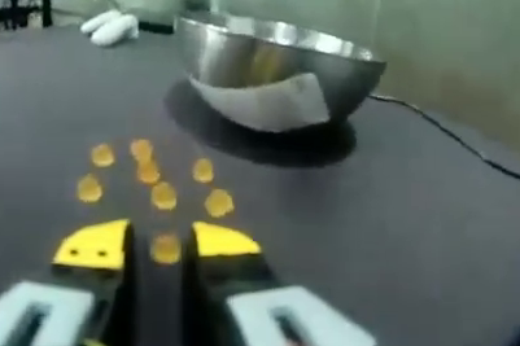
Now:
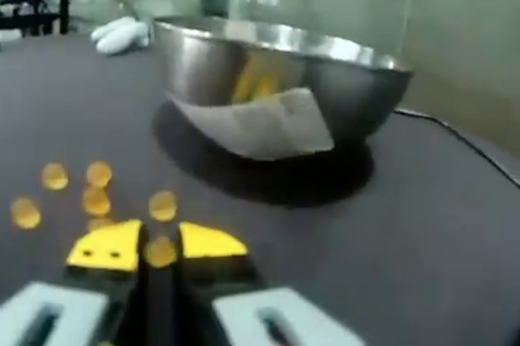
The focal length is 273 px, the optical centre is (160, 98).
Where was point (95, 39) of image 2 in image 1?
[86, 32]
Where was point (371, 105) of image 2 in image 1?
[352, 86]
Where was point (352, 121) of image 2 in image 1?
[337, 100]
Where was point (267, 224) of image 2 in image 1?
[280, 179]
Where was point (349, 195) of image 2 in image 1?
[336, 158]
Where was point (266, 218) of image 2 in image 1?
[278, 175]
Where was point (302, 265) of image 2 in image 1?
[312, 205]
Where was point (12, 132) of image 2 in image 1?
[40, 121]
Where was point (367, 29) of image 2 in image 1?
[340, 21]
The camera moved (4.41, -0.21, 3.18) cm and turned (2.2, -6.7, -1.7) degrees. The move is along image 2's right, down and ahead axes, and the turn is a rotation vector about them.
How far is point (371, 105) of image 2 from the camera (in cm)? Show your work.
Same point in image 1: (352, 86)
Lens distortion: too large to triangulate
Depth by eye ≈ 10.5 cm
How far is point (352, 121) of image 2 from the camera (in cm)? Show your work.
Same point in image 1: (337, 100)
Lens distortion: too large to triangulate
Depth by eye ≈ 11.0 cm
